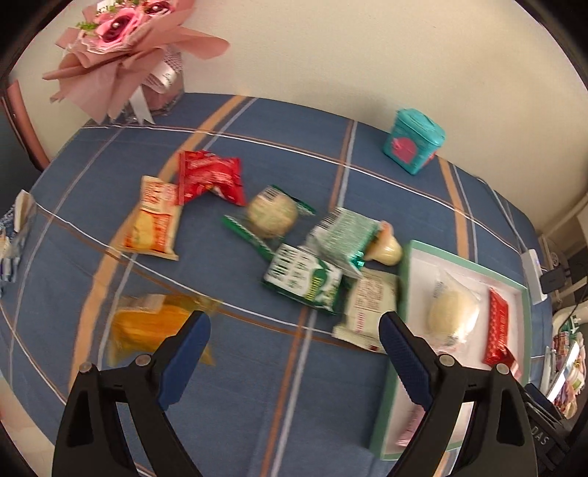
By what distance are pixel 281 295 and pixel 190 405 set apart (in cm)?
13.9

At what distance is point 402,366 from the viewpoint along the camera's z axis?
0.257ft

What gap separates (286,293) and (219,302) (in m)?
0.064

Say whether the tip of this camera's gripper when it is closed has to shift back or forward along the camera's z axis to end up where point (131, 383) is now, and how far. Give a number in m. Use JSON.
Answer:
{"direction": "back", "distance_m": 0.079}

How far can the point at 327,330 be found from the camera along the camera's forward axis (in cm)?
20.2

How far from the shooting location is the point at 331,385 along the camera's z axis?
17.8cm

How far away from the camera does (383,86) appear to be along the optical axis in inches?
11.69

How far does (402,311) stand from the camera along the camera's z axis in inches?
7.66

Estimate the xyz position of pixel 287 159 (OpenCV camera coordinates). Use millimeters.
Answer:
(-7, -126, 289)

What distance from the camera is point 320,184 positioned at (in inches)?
10.81

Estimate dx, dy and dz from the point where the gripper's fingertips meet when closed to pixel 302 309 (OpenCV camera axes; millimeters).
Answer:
(9, 19, 78)

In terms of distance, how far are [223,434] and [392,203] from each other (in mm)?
328

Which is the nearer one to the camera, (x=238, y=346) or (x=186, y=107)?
(x=238, y=346)

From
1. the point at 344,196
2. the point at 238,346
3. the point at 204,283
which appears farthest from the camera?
the point at 344,196

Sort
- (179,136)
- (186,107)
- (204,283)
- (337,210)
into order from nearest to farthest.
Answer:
1. (204,283)
2. (337,210)
3. (179,136)
4. (186,107)

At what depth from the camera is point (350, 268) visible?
0.199 m

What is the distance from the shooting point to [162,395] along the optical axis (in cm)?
5.5

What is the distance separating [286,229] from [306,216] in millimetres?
36

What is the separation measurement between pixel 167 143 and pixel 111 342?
0.293 m

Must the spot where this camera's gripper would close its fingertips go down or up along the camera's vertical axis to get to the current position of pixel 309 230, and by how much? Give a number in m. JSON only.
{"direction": "up", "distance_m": 0.058}

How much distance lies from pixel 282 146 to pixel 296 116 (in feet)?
0.324

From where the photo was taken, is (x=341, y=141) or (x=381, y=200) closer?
(x=381, y=200)

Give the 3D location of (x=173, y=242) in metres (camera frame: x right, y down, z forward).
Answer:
(-0.128, -0.010, 0.218)

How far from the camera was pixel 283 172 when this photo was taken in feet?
0.908

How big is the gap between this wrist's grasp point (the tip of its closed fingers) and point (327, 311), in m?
0.076

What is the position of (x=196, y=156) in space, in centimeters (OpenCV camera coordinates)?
(-10.8, -10.7, 22.0)

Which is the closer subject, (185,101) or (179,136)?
(179,136)
